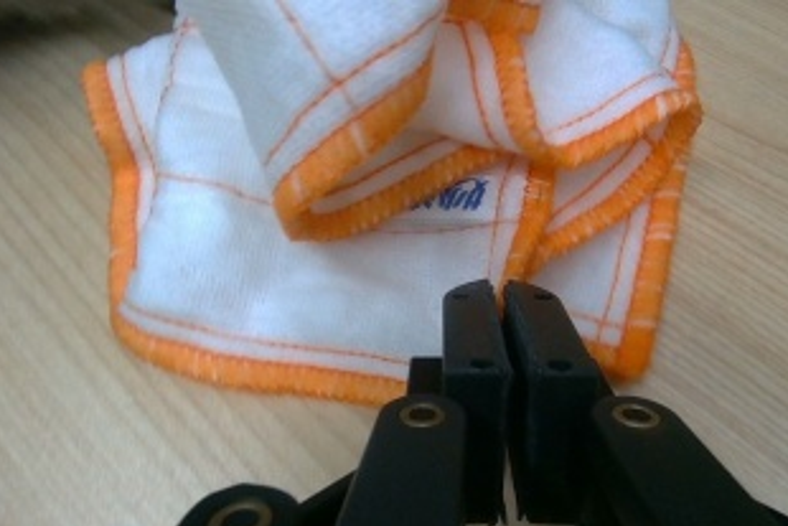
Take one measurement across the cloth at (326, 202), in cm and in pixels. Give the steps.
True size ~ 14.1 cm
Opposite edges: (113, 202), (677, 202)
Size in the image = 677 - 113 = 564 px
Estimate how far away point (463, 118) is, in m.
0.115
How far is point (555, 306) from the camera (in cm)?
9.5
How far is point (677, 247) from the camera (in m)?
0.135
